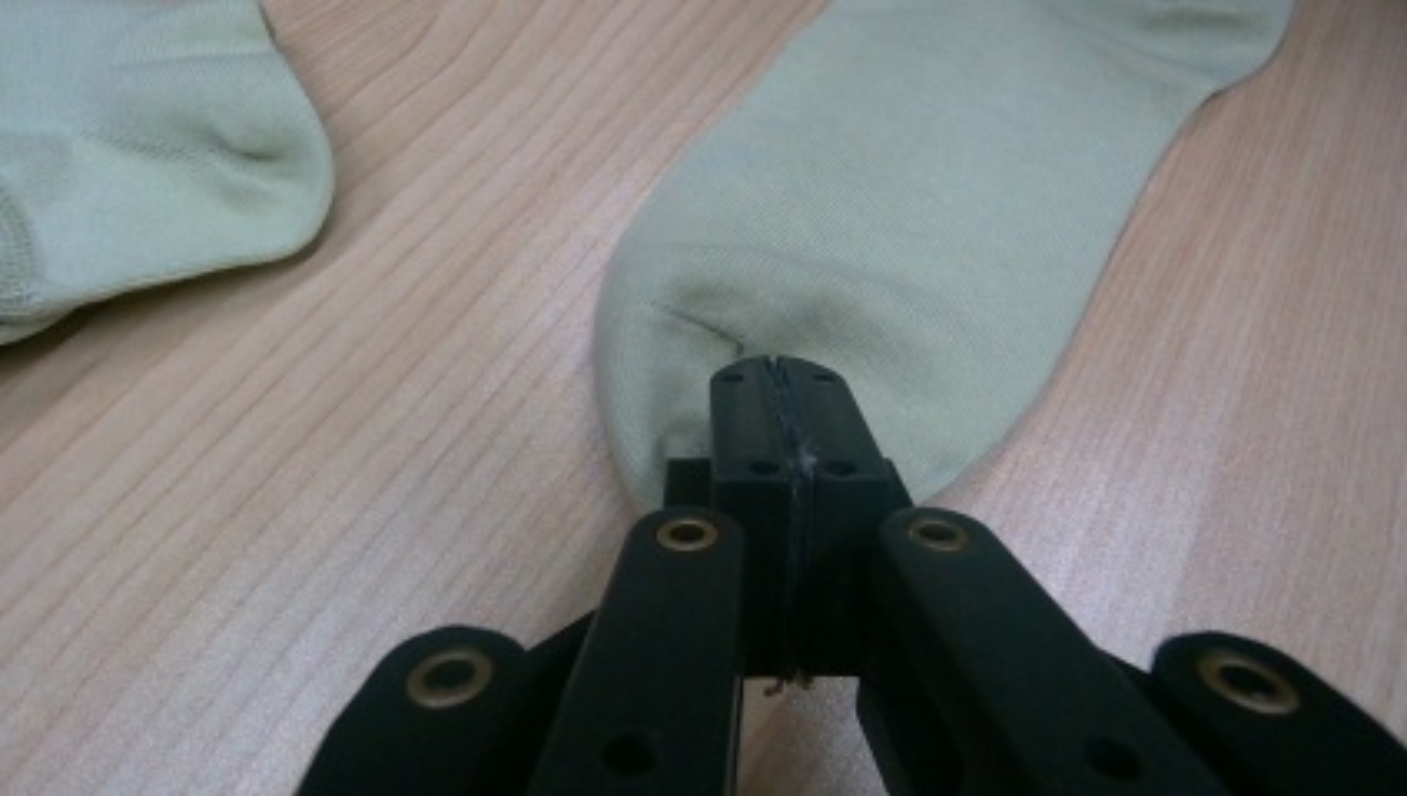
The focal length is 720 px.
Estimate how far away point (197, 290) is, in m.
0.126
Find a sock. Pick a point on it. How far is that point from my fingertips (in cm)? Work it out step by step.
Where the fingertips would meet: pixel (765, 446), depth ~ 11.4 cm
Sock: pixel (871, 237), depth ~ 11.9 cm
Ahead = object depth - fingertip depth = 11.9 - 11.4 = 0.5 cm
Right of the fingertips ~ 1.8 cm
Down from the fingertips ~ -3.4 cm
Straight-line distance = sqrt(ahead**2 + right**2 + down**2) = sqrt(0.5**2 + 1.8**2 + (-3.4)**2) = 3.9 cm
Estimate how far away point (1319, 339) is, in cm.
12.6
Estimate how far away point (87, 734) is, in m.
0.094
